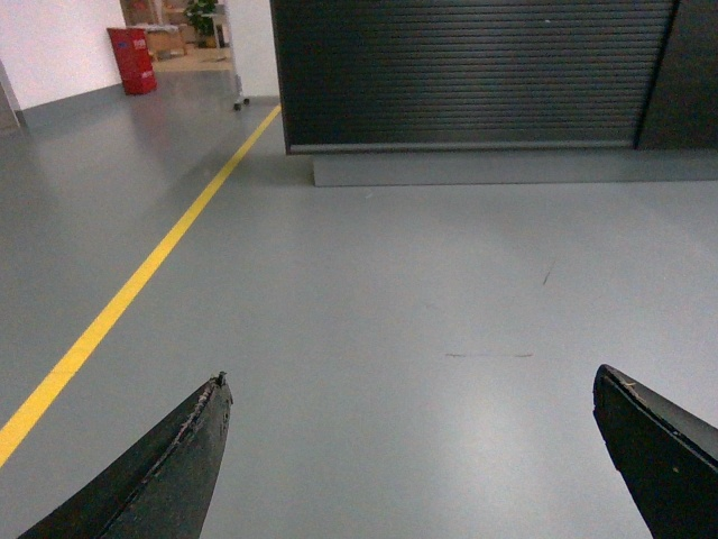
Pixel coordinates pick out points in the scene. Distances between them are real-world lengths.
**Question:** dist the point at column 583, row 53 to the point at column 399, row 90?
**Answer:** 0.65 m

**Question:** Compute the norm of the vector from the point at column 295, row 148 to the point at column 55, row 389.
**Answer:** 1.16 m

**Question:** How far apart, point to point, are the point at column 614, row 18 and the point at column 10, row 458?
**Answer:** 2.03 m

